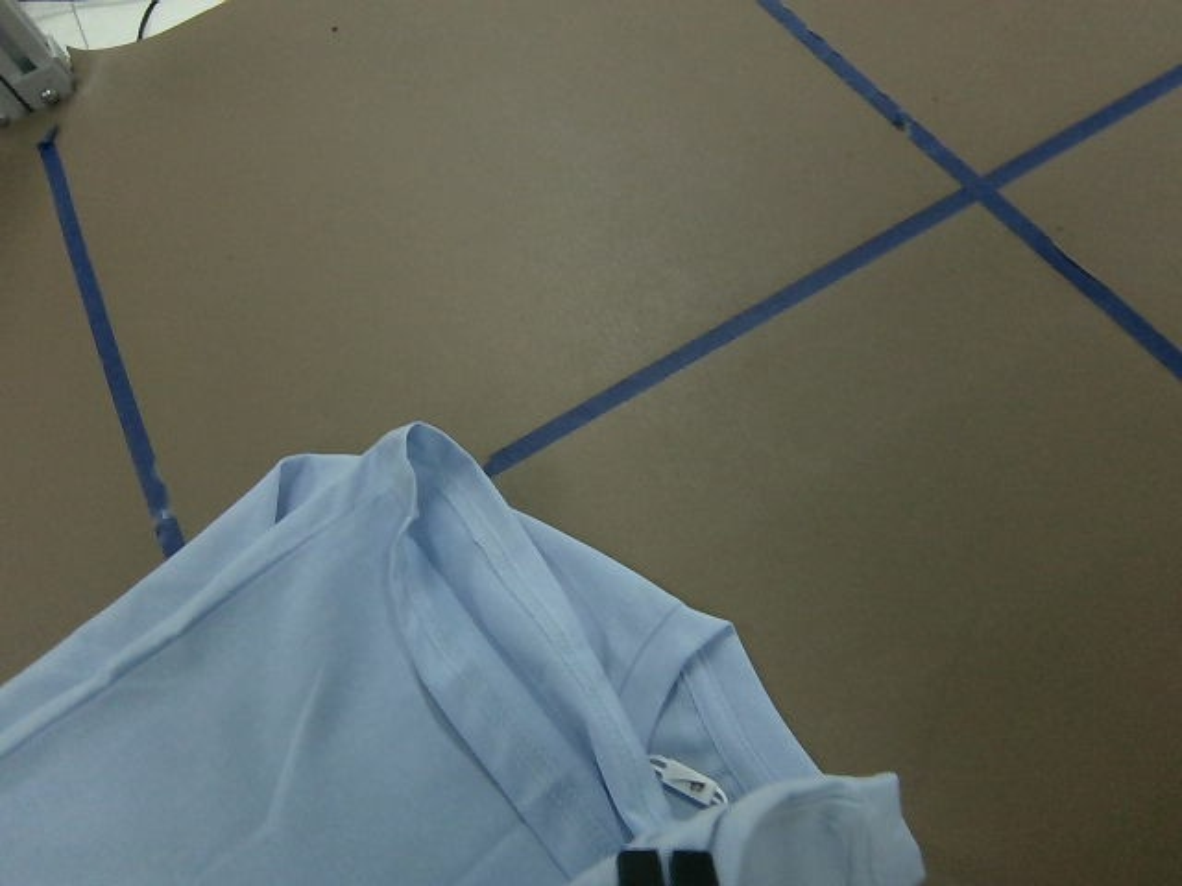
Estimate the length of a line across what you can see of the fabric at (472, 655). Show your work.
Physical size ≈ 28.4 cm
Endpoints: (48, 655), (745, 655)
Apparent size = 745 − 48 = 697 px
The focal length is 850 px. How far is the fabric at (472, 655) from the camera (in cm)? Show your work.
Distance = focal length × physical size / apparent size = 850 × 28.4 / 697 = 34.6 cm
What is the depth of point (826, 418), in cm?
35.5
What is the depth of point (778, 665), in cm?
31.2
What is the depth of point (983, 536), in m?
0.32
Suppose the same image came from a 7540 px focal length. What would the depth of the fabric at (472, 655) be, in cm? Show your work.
Distance = focal length × physical size / apparent size = 7540 × 28.4 / 697 = 307.2 cm
